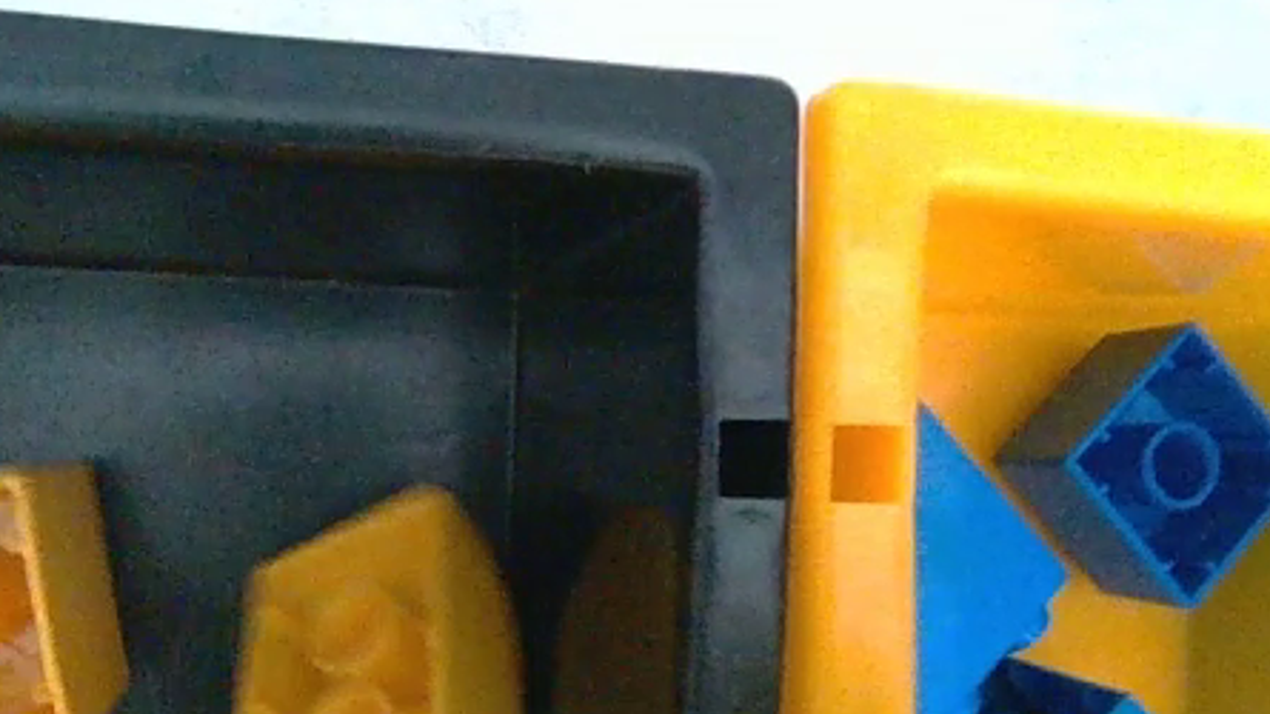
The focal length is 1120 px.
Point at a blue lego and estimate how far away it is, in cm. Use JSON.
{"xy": [1151, 464], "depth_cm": 17.4}
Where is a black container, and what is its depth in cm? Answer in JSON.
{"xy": [281, 284], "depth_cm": 16.6}
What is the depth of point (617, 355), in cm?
12.6
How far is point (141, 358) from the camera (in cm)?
16.2
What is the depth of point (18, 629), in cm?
13.6
